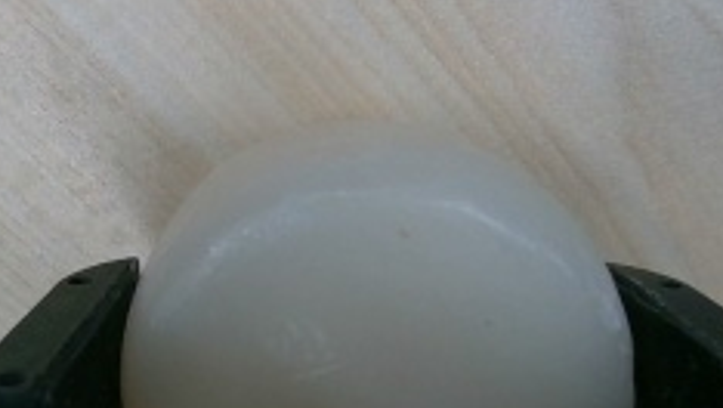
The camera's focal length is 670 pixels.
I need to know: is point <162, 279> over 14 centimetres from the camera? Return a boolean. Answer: False
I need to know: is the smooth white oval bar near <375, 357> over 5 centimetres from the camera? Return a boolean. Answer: True
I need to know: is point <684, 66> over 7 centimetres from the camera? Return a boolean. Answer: True
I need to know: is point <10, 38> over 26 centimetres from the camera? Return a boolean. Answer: False
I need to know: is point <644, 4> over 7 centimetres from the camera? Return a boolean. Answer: True
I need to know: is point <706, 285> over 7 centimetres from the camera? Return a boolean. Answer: True
